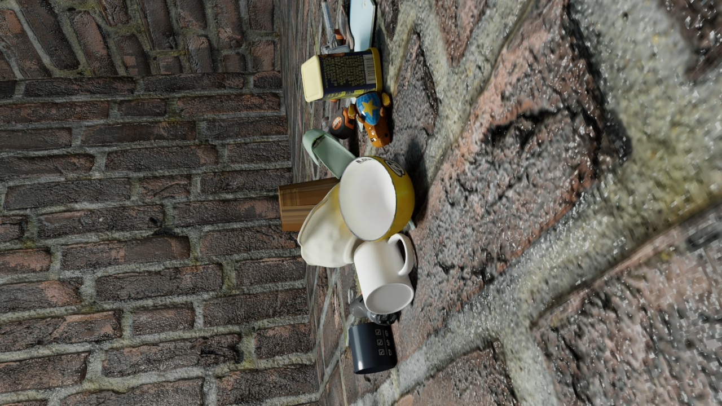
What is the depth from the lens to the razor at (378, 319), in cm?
90.3
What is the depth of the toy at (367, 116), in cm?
83.4
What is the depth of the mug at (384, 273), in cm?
77.2
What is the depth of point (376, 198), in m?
0.68
